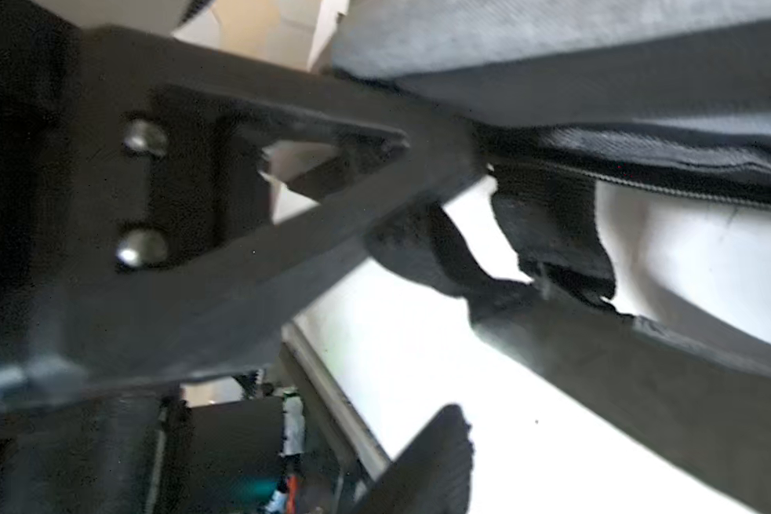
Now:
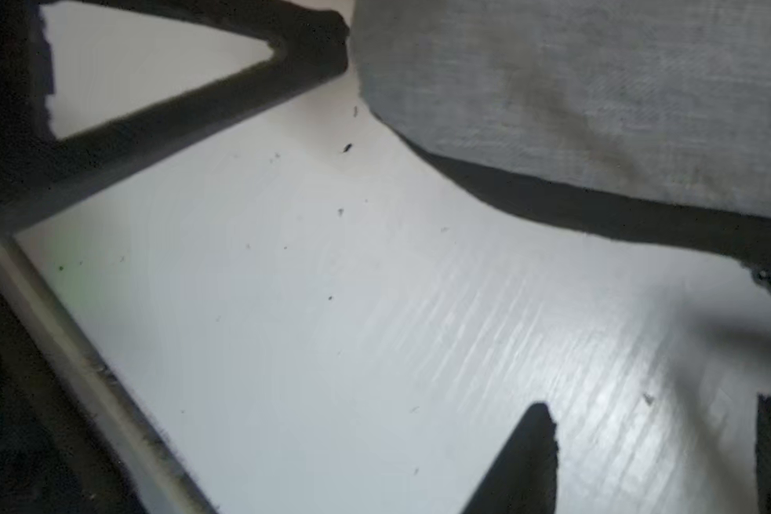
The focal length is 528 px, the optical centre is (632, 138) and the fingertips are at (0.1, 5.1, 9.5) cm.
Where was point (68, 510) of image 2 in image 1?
[333, 470]
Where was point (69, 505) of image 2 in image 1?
[333, 467]
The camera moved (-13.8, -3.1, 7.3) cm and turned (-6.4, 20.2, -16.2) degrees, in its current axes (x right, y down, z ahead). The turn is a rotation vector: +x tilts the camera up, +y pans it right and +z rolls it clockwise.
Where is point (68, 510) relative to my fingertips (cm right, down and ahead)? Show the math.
Same point in image 1: (333, 470)
Lens distortion: small, but non-square pixels can throw off triangulation
Estimated depth ≈ 17.3 cm
Right of the camera ≈ -18.5 cm
Down from the camera ≈ 11.4 cm
From the fingertips = (right, down, depth) - fingertips = (-18.5, 11.4, 17.3) - (0.1, 5.1, 9.5) = (-18.6, 6.3, 7.8) cm
Is that point where the fingertips would close? no
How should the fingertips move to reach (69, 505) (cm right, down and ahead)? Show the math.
Same point in image 1: (333, 467)
Lens distortion: small, but non-square pixels can throw off triangulation
Estimated depth ≈ 17.4 cm
Right of the camera ≈ -18.6 cm
Down from the camera ≈ 11.3 cm
From the fingertips = (right, down, depth) - fingertips = (-18.6, 11.3, 17.4) - (0.1, 5.1, 9.5) = (-18.7, 6.2, 7.9) cm
Is that point where the fingertips would close? no
